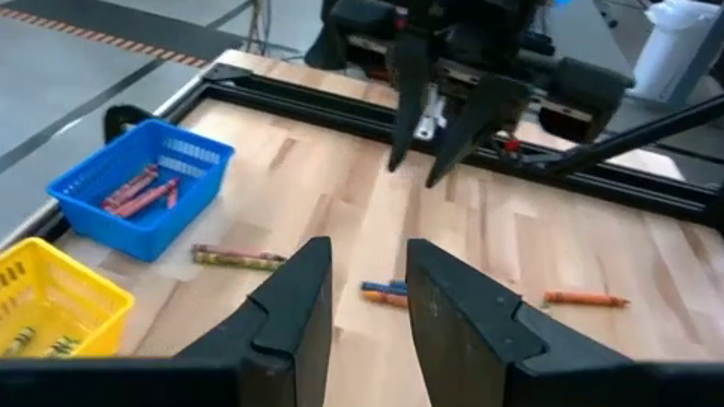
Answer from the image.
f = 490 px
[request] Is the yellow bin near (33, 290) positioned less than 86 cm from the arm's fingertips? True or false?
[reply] True
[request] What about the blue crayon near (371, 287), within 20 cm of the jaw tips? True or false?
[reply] False
